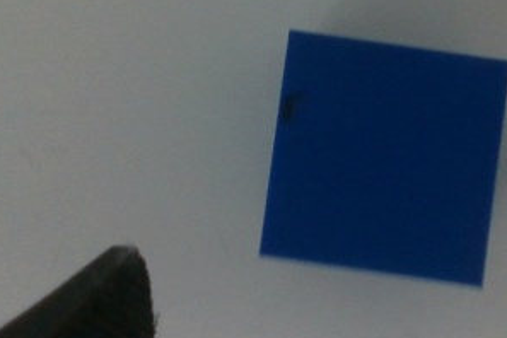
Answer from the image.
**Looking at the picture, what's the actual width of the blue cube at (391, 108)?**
4.9 cm

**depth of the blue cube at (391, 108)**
17.2 cm

